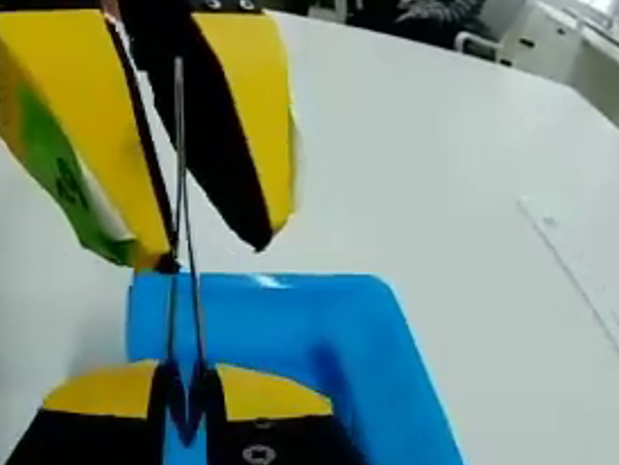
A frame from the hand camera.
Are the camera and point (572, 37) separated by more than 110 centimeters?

yes

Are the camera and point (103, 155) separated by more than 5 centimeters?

yes

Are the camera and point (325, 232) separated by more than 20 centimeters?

yes

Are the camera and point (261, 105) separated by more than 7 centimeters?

yes

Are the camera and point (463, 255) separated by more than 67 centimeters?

no

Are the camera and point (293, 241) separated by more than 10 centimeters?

yes

